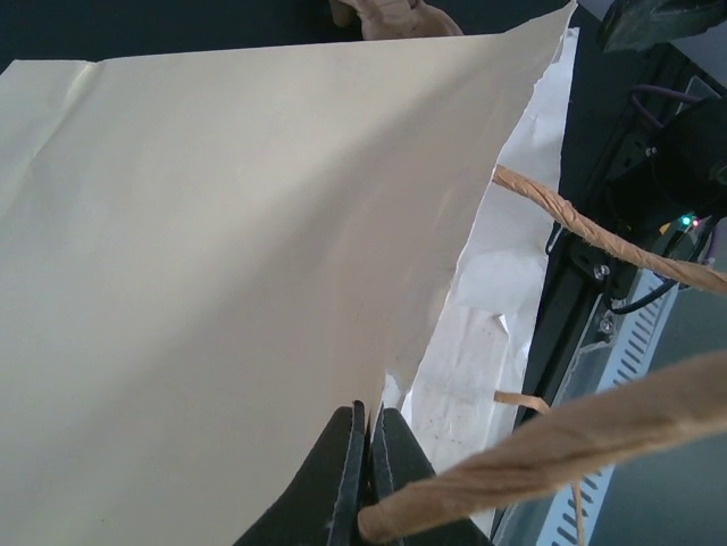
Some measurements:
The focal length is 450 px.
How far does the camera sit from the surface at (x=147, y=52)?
Depth: 354 mm.
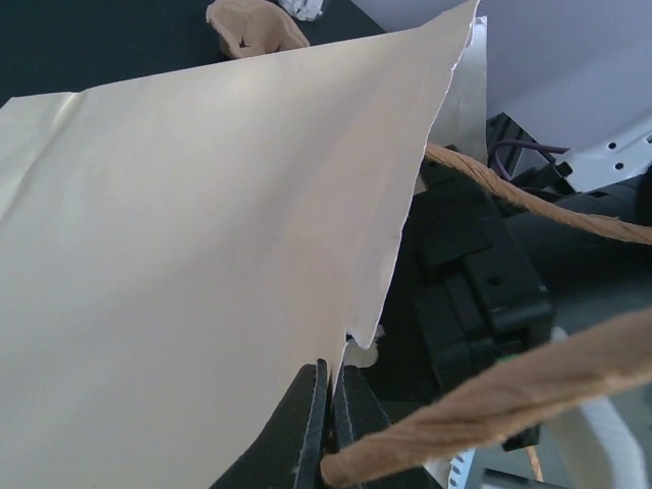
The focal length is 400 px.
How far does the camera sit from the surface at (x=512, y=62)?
Depth: 621 mm.
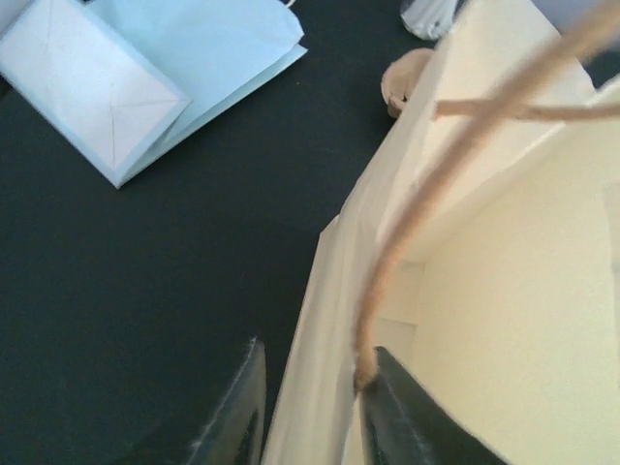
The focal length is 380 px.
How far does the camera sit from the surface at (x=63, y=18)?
Depth: 375 mm.
